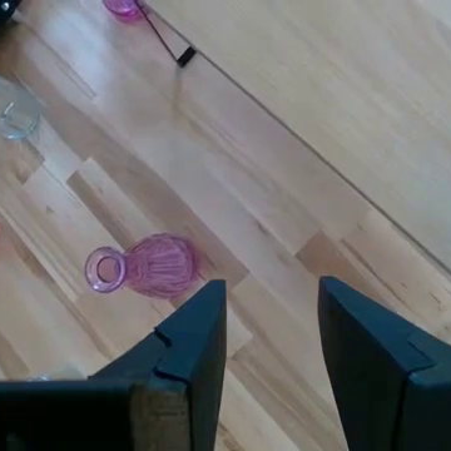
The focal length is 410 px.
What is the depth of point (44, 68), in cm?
50.0
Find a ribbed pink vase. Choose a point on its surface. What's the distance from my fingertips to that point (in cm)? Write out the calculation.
Where the fingertips would meet: at (274, 294), depth ≈ 10.9 cm
Ribbed pink vase: at (155, 268), depth ≈ 36.1 cm
Ahead = object depth - fingertip depth = 36.1 - 10.9 = 25.2 cm
Right of the fingertips ≈ -8.1 cm
Down from the fingertips ≈ 2.0 cm
Total distance = √(ahead² + right² + down²) = √(25.2² + (-8.1)² + 2.0²) = 26.5 cm
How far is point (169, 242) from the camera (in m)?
0.398
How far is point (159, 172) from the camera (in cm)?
45.9
